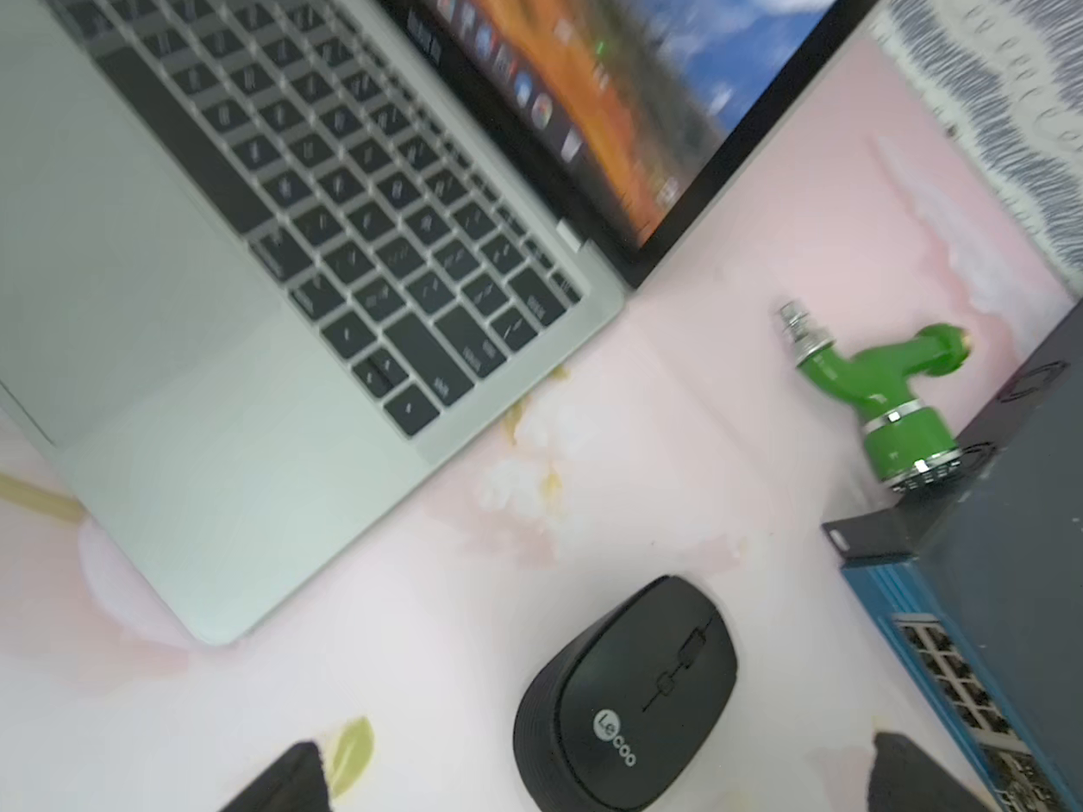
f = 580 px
the black mouse estimated length - 9.8 cm
the black mouse est. width - 6.1 cm
